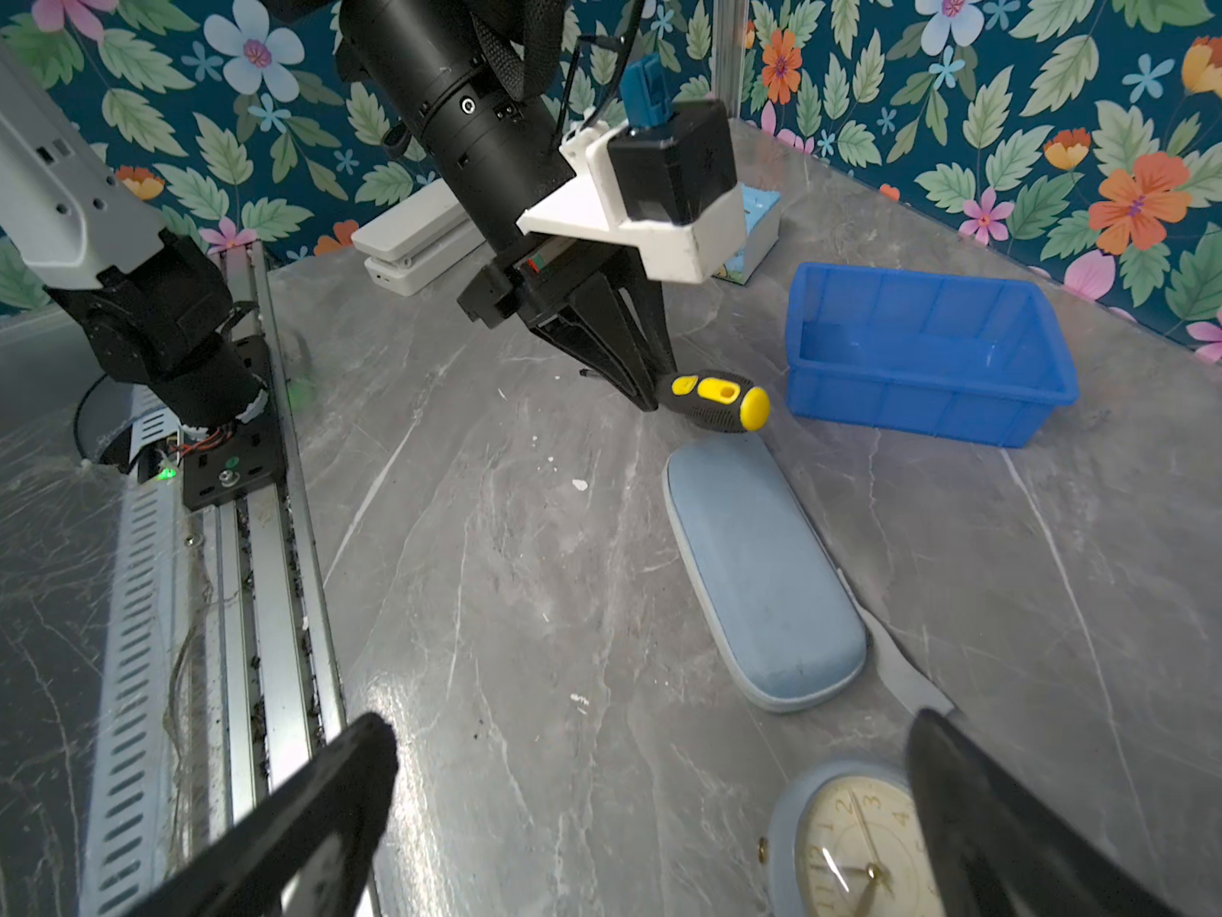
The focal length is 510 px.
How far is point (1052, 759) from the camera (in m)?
0.275
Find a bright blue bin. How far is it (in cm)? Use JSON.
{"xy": [938, 354], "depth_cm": 46.3}
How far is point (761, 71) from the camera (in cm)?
78.9
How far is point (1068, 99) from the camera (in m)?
0.492
